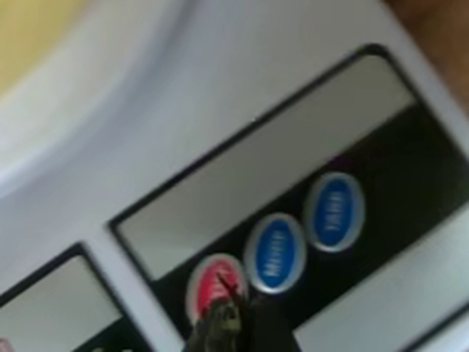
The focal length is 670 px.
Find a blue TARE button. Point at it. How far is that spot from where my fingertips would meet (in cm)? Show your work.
Where the fingertips would meet: pixel (249, 334), depth ≈ 9.5 cm
Blue TARE button: pixel (334, 208), depth ≈ 13.6 cm
Forward = object depth - fingertip depth = 13.6 - 9.5 = 4.1 cm
Right of the fingertips ≈ 1.7 cm
Down from the fingertips ≈ -1.1 cm
Total distance = sqrt(forward^2 + right^2 + down^2) = sqrt(4.1^2 + 1.7^2 + (-1.1)^2) = 4.6 cm
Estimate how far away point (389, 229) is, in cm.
13.5
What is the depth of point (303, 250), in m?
0.14
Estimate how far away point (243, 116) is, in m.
0.14
